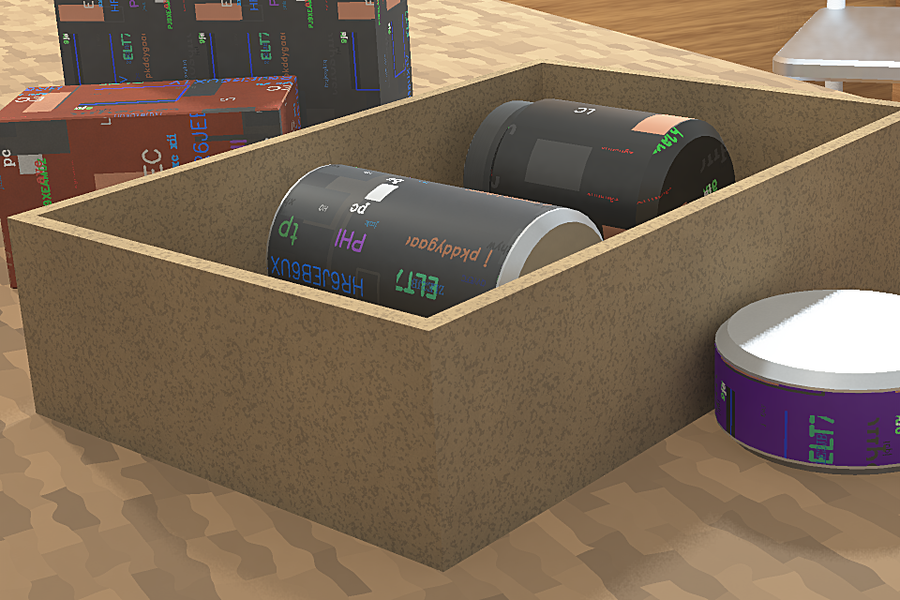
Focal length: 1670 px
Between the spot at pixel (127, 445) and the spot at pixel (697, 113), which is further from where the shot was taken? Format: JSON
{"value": "spot at pixel (697, 113)"}
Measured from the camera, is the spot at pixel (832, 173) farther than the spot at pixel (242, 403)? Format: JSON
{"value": true}
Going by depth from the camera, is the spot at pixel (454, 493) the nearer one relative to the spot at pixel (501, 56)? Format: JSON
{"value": true}
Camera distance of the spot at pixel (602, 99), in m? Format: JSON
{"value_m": 0.768}
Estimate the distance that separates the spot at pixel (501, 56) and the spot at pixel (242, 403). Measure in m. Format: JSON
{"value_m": 0.684}
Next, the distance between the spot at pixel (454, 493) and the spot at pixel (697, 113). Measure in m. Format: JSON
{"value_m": 0.308}
